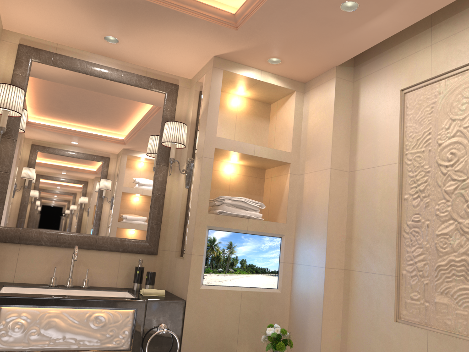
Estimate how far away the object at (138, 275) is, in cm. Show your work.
Edges: (140, 259), (136, 291)
True size: about 22.3 cm
Size in the image = sqrt((140 - 136)^2 + (291 - 259)^2) = 32 px
Focal length: about 410 px
Distance = focal length * true size / size in the image = 410 * 22.3 / 32 = 285.7 cm
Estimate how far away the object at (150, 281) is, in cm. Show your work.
Edges: (151, 271), (149, 288)
True size: about 11.7 cm
Size in the image = sqrt((151 - 149)^2 + (288 - 271)^2) = 17 px
Distance = focal length * true size / size in the image = 410 * 11.7 / 17 = 282.2 cm
